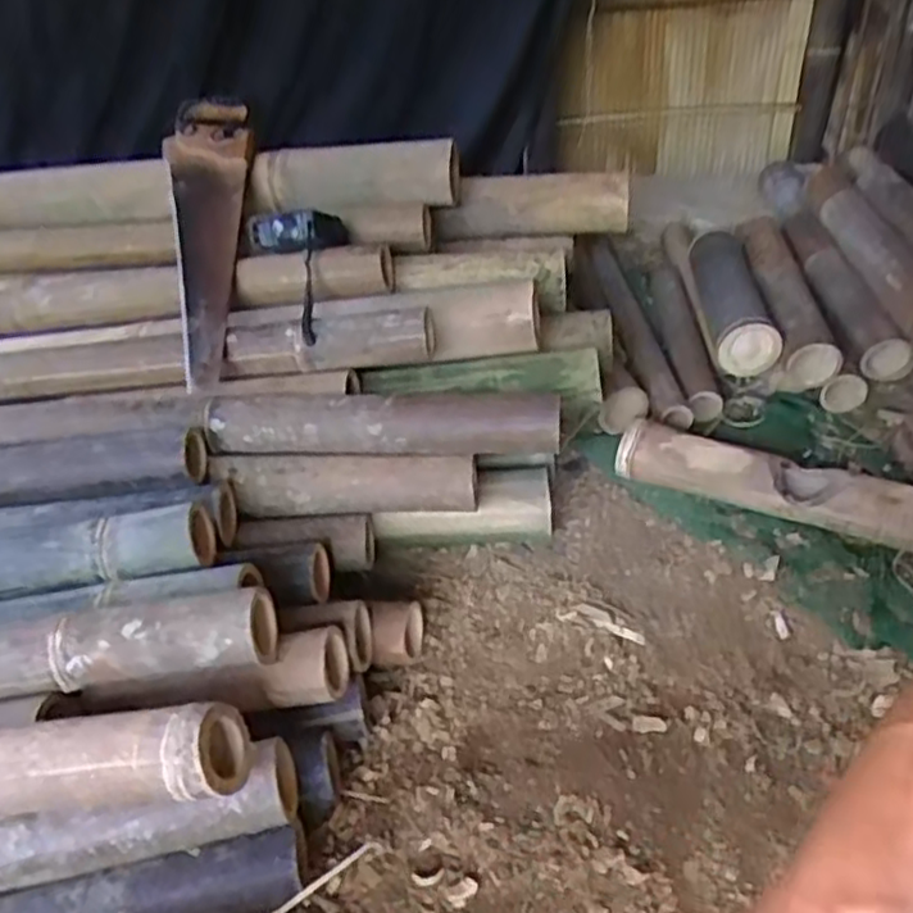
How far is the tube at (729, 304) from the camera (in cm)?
113.6
